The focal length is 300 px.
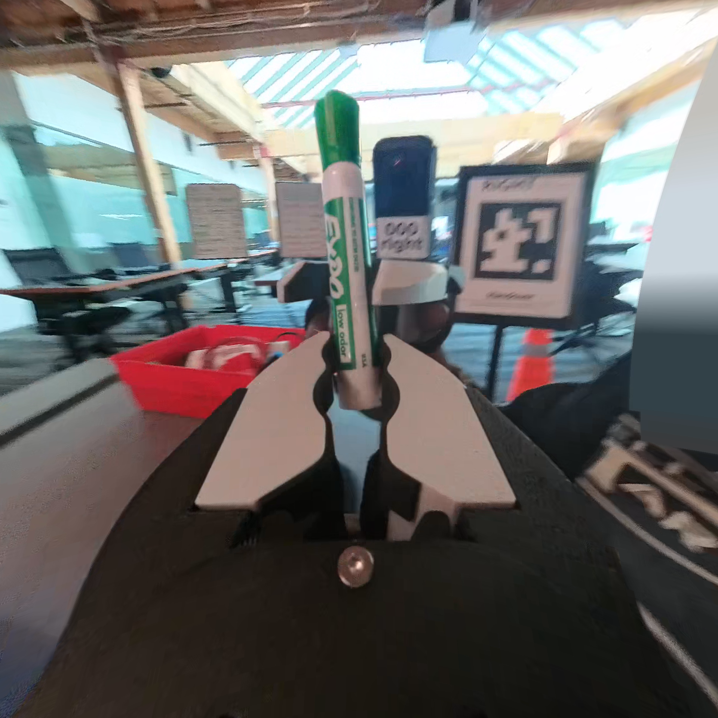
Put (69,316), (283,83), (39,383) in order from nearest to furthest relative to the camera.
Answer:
(39,383) → (69,316) → (283,83)

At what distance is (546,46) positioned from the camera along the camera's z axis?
4.020 m

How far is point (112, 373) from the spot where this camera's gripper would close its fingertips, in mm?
800

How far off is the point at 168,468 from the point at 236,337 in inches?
20.91

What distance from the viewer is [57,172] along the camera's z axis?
409.8 cm

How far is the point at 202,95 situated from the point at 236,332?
608.5 centimetres

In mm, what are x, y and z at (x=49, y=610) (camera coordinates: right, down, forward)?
(-251, 204, 244)

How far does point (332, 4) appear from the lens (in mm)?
3051

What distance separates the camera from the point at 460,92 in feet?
16.088

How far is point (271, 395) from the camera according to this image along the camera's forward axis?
91 mm

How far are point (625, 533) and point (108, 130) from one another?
7.074 meters

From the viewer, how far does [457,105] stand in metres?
4.997

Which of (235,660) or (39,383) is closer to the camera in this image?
(235,660)

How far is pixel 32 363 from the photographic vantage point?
2.770 metres

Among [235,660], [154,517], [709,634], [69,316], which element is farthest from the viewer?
[69,316]

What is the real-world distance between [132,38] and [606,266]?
5.164m

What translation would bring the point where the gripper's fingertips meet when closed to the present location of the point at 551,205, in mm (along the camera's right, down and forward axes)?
(356, -274, 413)

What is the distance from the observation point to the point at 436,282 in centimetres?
13.4

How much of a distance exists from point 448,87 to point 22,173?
6275 mm

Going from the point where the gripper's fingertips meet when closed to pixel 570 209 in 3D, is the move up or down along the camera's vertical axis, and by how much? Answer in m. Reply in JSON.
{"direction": "up", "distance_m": 0.263}

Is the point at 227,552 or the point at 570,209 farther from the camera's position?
the point at 570,209

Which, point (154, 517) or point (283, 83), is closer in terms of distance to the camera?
point (154, 517)

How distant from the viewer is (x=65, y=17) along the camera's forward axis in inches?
129.83

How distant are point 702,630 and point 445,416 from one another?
0.207 metres

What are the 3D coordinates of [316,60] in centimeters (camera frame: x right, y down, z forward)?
(-63.7, -443.9, 448.4)

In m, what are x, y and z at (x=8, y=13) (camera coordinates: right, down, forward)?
(-3.819, -3.758, 3.278)

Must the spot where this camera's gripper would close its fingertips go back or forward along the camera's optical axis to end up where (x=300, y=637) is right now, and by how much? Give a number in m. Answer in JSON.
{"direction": "back", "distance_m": 0.102}
